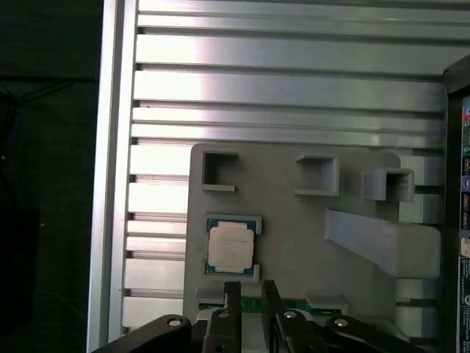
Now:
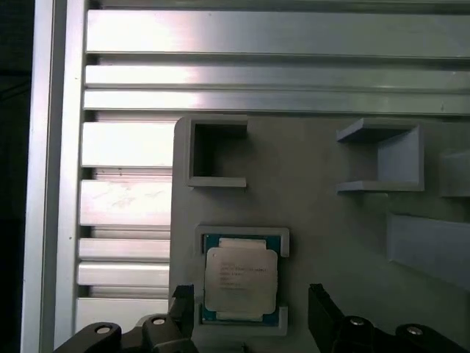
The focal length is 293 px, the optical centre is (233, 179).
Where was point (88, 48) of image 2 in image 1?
[134, 97]
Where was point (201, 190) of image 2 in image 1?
[207, 192]
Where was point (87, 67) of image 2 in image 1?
[133, 108]
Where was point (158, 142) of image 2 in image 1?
[179, 159]
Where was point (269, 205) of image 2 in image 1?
[250, 202]
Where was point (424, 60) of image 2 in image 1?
[355, 109]
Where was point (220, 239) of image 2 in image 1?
[218, 222]
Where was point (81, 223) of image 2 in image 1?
[128, 211]
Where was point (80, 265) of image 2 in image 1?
[127, 238]
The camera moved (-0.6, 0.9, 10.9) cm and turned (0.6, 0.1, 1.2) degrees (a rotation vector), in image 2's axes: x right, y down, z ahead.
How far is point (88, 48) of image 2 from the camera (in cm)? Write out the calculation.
In image 1: (134, 97)
Lens distortion: small
With the camera's turn undone = (134, 97) rotated by (-0.6, -0.1, -1.2) degrees = (132, 102)
Disparity in y = 102 - 48 = 54 px
Pixels from centre = 102 - 179 = -77 px
Depth = (focal length × move down - pixels from centre × move ahead) / disparity = (293 × 0.9 - (-77) × 10.9) / 54 = (263.7 - (-839.3)) / 54 = 1103 / 54 = 20.4 cm
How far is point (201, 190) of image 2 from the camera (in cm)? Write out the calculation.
In image 1: (207, 192)
Lens distortion: small
With the camera's turn undone = (207, 192) rotated by (-0.6, -0.1, -1.2) degrees = (207, 196)
Disparity in x = 207 - 201 = 6 px, too small to triangulate
Depth ≈ 19.2 cm
